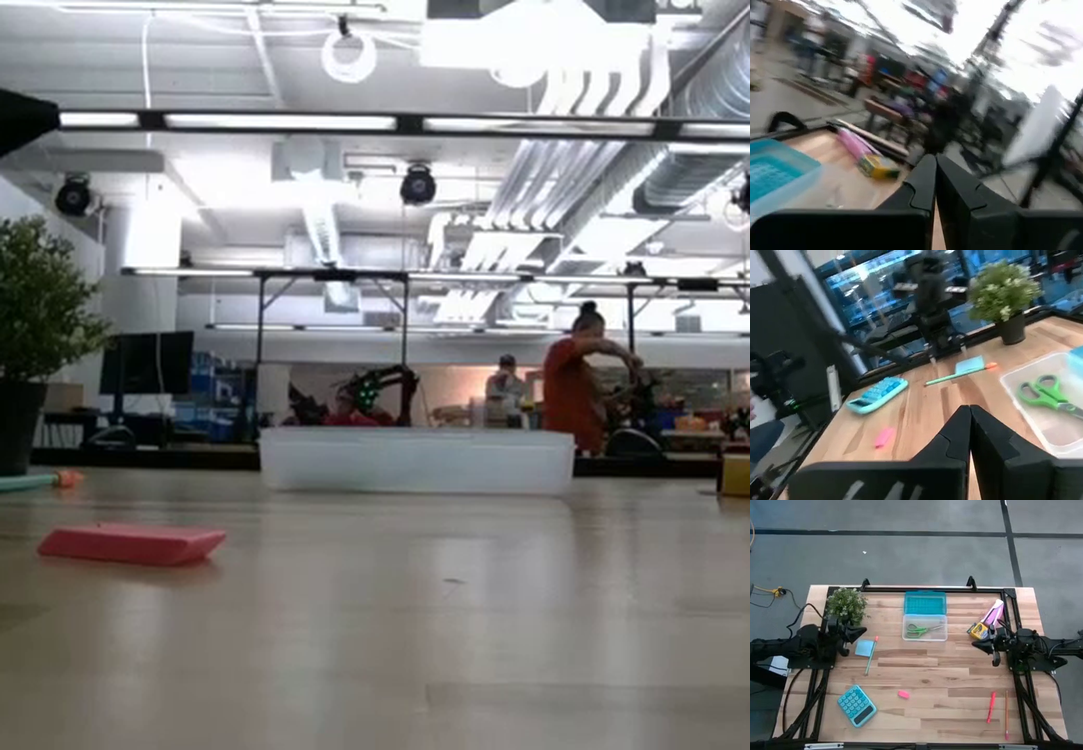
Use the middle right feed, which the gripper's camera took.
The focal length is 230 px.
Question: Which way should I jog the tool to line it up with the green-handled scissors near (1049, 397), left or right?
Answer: right

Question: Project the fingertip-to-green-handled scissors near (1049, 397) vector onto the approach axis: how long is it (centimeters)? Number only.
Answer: 23.0

